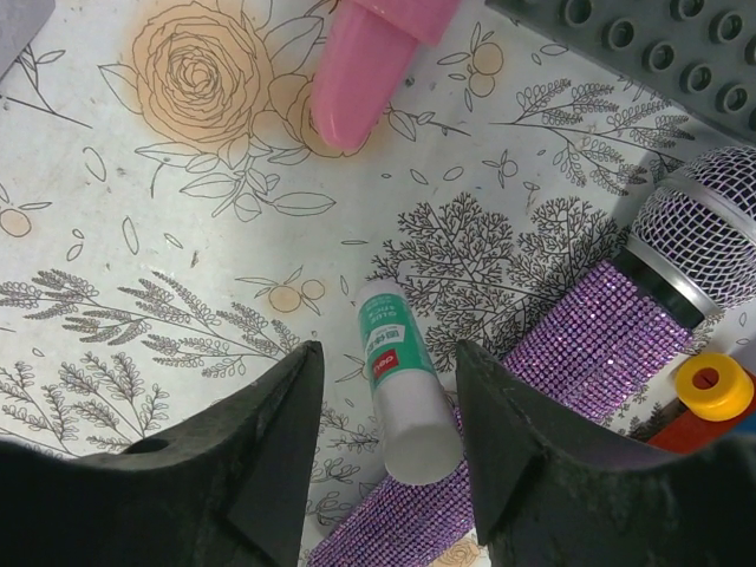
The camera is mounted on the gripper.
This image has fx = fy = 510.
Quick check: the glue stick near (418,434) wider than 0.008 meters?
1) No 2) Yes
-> 2)
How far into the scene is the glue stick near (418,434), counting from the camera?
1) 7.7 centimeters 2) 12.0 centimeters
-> 2)
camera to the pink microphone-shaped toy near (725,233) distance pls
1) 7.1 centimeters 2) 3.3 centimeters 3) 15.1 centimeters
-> 3)
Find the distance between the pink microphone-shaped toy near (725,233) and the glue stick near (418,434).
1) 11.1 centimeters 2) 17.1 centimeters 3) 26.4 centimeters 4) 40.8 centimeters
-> 1)
